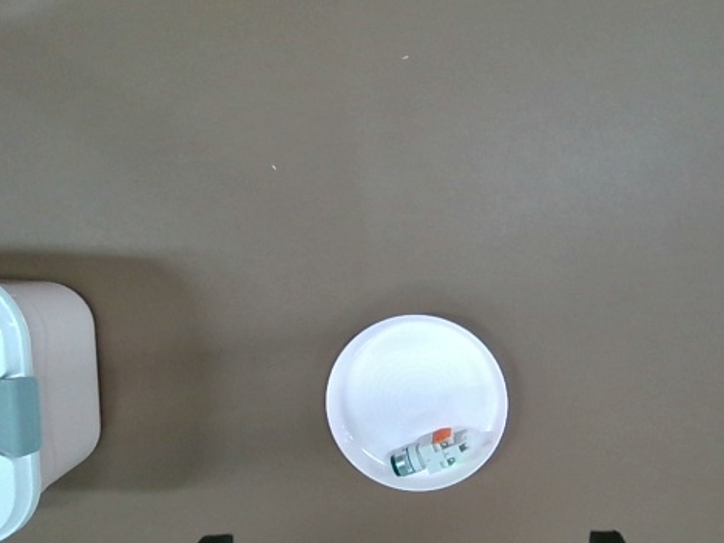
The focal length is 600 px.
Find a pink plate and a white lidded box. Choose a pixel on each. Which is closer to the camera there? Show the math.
Pink plate: pixel (416, 385), depth ≈ 61.5 cm
White lidded box: pixel (2, 416), depth ≈ 47.8 cm
Comparison: 47.8 < 61.5
Closer to the camera: white lidded box
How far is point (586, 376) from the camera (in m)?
0.617
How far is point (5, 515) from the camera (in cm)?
49.6
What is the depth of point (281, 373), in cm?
62.9
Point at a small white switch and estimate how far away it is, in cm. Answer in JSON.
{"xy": [431, 450], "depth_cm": 59.9}
